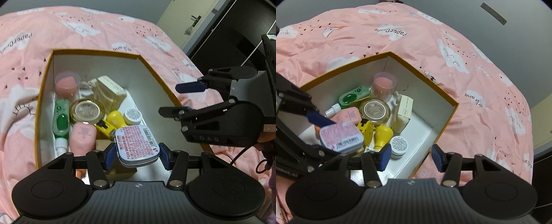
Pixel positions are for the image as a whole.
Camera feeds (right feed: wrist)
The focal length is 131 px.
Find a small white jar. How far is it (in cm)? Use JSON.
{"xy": [398, 144], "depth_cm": 25.3}
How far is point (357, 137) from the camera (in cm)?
15.9
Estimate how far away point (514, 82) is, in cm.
158.1
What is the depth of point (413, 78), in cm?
30.1
